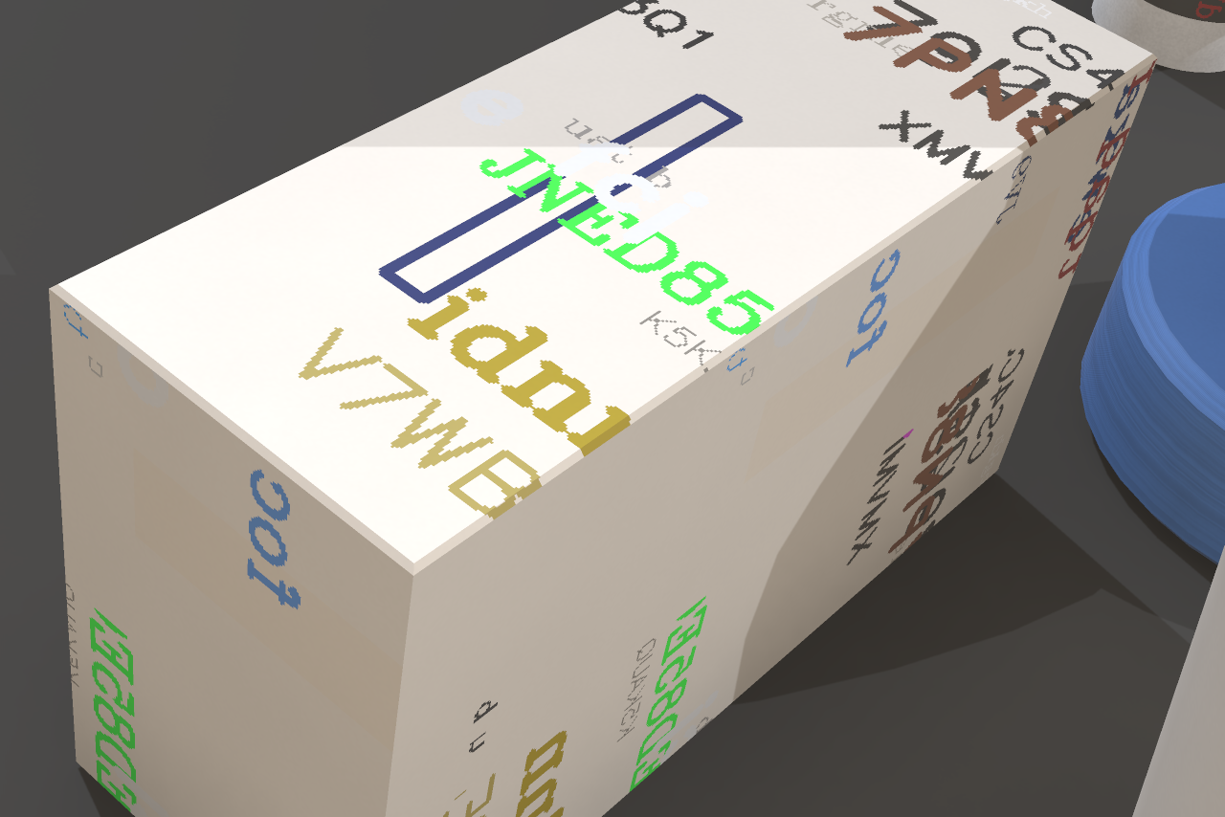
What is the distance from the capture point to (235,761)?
0.269 m

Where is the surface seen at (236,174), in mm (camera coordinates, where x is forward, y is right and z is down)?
(424, -80, -50)

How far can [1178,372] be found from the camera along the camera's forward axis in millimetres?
368

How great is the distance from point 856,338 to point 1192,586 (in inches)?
4.84

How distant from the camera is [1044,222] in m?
0.325

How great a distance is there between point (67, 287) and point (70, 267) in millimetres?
156

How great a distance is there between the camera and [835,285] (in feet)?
0.881

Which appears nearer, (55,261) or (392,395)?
(392,395)

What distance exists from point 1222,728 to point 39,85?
30.4 cm

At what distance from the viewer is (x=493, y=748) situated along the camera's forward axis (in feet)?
0.864

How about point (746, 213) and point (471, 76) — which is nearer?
point (746, 213)

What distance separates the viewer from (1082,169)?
12.84 inches

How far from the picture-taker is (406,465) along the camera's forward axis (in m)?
0.229

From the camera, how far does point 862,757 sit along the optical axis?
33.2 centimetres

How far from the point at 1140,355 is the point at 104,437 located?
20.7cm

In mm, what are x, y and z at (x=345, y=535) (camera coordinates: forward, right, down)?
(224, -30, 14)

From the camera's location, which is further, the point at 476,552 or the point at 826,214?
the point at 826,214
